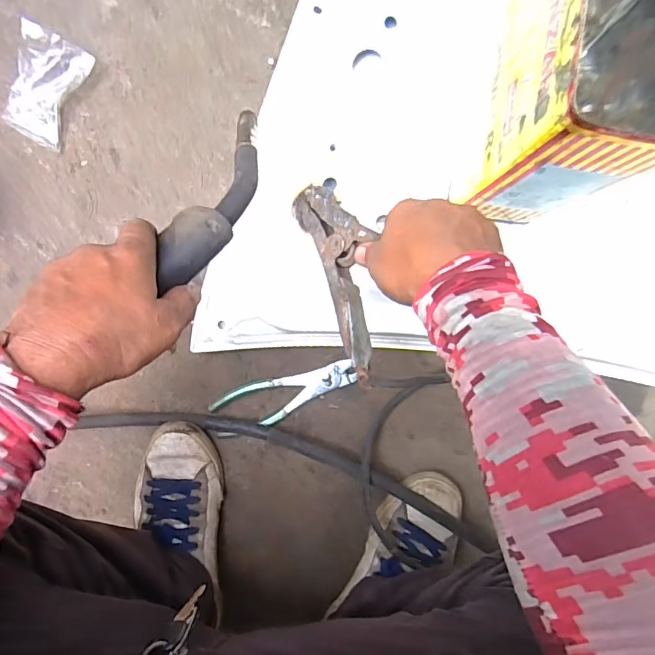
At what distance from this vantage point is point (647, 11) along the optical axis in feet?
1.495

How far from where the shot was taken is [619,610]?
177 millimetres

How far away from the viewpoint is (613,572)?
0.598ft

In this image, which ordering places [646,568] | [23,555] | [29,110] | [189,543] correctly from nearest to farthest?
[646,568] → [23,555] → [189,543] → [29,110]

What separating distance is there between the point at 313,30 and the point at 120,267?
1.320 feet

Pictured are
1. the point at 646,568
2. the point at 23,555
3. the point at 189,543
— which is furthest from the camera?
the point at 189,543

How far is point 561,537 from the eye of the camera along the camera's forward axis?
0.654ft

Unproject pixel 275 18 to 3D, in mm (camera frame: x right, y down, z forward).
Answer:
(-62, -342, 592)

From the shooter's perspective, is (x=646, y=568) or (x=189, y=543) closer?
(x=646, y=568)

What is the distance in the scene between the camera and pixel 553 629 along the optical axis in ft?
0.639

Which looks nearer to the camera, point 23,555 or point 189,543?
point 23,555

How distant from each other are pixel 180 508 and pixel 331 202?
37.2 cm

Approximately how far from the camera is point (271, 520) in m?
0.585

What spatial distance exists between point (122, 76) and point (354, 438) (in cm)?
50.9

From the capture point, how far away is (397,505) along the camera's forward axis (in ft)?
1.835

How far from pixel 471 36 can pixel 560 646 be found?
52.6 cm

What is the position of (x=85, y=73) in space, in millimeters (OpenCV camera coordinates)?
(-276, -281, 566)

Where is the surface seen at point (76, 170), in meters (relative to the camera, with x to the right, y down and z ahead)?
(-0.305, -0.184, 0.586)

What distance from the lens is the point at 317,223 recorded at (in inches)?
17.95

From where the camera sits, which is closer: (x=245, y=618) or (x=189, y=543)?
(x=189, y=543)

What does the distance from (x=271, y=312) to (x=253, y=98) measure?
24.7cm

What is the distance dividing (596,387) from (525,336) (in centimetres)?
4.1

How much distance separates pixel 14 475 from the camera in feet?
0.681
